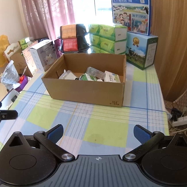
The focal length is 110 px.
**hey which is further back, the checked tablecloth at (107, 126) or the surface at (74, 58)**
The surface at (74, 58) is further.

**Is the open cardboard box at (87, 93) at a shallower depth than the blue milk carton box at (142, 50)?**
Yep

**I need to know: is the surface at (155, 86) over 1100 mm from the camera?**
Nope

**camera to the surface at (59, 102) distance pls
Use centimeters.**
I'd estimate 49.1 cm.

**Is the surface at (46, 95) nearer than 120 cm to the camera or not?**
Yep

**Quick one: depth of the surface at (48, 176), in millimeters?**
The depth is 37 mm.

